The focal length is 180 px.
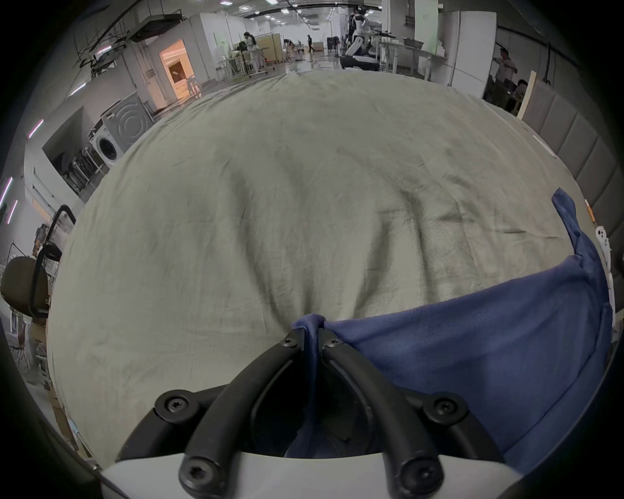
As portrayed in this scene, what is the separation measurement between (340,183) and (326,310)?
0.095 meters

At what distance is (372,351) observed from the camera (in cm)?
9.4

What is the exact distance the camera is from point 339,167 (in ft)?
0.479

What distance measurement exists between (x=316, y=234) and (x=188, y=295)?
0.317ft

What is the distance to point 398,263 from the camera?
102 millimetres

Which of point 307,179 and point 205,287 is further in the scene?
point 307,179

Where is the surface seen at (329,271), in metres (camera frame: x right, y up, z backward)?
(0.010, -0.012, -0.107)

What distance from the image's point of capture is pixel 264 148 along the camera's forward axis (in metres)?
0.174

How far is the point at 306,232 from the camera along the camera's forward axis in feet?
0.387

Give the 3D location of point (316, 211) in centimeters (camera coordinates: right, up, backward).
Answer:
(0.3, 2.7, -12.5)

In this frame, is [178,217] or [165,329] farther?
[178,217]

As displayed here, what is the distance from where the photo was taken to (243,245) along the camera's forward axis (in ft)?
0.389

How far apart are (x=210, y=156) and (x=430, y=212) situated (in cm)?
24.0

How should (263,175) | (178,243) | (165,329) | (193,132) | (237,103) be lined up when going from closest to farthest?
1. (165,329)
2. (178,243)
3. (263,175)
4. (193,132)
5. (237,103)

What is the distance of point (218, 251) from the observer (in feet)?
0.389

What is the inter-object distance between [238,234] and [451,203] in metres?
0.167

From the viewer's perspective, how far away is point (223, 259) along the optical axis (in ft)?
0.378

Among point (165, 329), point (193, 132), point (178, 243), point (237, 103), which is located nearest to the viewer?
point (165, 329)

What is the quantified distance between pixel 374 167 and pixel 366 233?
0.071 meters

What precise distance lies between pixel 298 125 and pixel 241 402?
0.830ft

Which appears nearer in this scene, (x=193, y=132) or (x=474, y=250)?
(x=474, y=250)

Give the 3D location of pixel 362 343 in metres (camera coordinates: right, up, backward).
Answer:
(0.029, -0.054, -0.096)

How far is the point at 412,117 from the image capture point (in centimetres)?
20.1
